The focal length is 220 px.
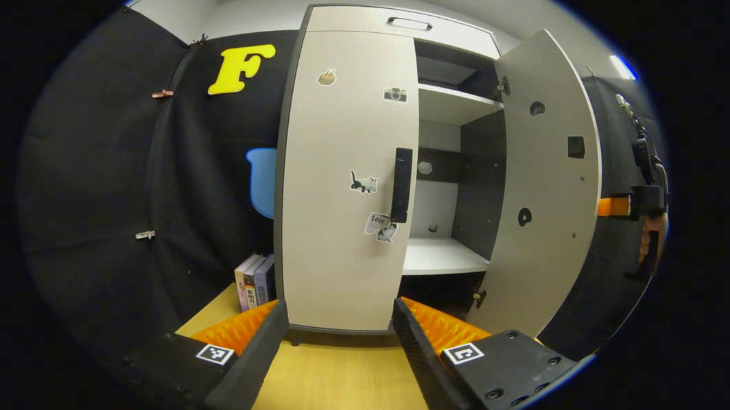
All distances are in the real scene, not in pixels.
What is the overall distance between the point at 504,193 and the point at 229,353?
56.2cm

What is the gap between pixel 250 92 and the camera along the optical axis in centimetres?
71.3

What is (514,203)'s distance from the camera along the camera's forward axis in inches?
16.22

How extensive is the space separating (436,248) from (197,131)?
1053mm

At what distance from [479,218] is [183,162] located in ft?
3.737

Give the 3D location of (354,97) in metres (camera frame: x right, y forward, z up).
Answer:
(-0.016, 0.389, 0.244)

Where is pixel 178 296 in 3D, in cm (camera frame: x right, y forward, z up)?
(-92.3, 72.0, -54.9)

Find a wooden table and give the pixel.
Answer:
(334, 396)

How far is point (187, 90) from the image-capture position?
0.622 metres

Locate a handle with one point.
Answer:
(408, 22)

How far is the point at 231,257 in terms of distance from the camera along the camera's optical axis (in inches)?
32.12

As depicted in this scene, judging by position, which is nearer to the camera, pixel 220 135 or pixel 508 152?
pixel 508 152

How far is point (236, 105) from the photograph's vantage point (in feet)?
2.336

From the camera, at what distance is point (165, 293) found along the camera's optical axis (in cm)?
64.0

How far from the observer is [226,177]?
0.757m

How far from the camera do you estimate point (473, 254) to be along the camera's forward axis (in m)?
0.580

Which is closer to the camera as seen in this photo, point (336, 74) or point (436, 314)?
point (436, 314)

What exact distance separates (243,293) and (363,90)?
678 millimetres

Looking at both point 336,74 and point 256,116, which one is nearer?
point 336,74
